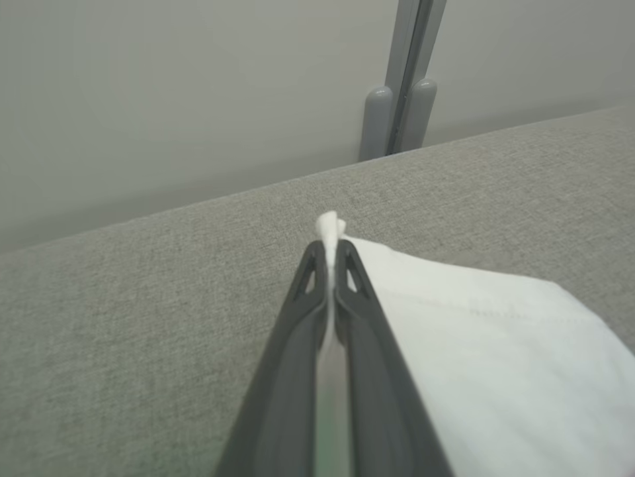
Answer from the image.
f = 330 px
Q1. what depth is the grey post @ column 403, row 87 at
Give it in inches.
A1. 16.2 in or so.

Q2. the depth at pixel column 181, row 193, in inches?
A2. Depth: 18.8 in.

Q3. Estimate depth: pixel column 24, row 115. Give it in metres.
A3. Pixel column 24, row 115 sits about 0.343 m away.

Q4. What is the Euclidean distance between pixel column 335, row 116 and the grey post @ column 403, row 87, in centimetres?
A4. roughly 9.8 cm

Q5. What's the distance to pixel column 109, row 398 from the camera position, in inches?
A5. Close to 4.3 in.

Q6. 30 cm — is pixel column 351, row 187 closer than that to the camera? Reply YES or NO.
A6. YES

